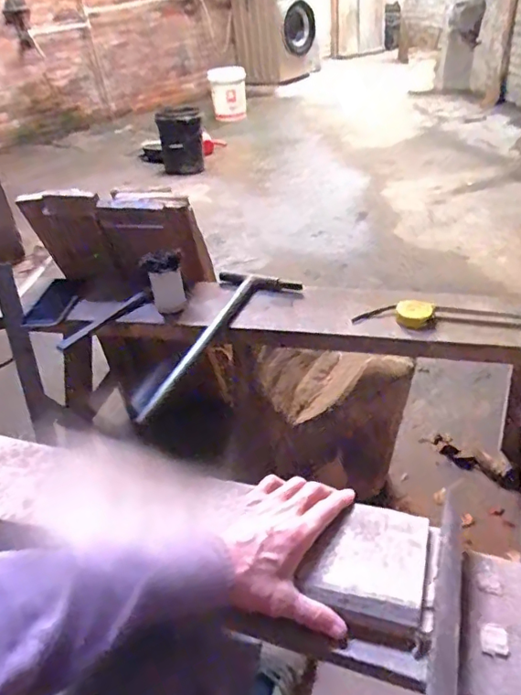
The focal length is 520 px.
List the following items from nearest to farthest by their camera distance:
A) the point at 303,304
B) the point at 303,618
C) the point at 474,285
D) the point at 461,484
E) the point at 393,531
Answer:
1. the point at 303,618
2. the point at 393,531
3. the point at 303,304
4. the point at 461,484
5. the point at 474,285

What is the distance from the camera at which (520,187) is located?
2552 millimetres

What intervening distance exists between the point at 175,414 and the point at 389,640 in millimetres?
625

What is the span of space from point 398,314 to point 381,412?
0.22 m

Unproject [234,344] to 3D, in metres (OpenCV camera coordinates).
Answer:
(-0.049, -0.006, 0.961)

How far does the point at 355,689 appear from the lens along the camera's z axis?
2.613ft

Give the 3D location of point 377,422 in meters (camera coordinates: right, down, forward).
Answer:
(0.224, 0.144, 0.983)

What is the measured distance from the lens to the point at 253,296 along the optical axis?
926mm

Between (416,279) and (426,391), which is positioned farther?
(416,279)

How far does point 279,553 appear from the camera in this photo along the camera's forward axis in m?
0.45

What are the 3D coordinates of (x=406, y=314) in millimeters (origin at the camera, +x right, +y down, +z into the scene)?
(240, -55, 848)

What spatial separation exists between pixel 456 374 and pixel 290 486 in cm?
115.5

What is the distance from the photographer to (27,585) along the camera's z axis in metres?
0.34

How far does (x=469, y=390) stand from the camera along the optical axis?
1502 millimetres

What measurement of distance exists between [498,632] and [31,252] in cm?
235.5

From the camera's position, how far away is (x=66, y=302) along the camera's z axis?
101.1cm

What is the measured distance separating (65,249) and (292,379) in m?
0.52

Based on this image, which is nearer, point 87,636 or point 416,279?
point 87,636

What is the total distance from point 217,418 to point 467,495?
0.59 metres

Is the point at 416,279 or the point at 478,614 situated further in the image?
the point at 416,279

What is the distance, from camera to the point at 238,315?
2.976 feet

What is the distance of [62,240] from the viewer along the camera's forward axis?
996 mm

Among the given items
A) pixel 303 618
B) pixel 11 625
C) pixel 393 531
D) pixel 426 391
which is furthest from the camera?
pixel 426 391
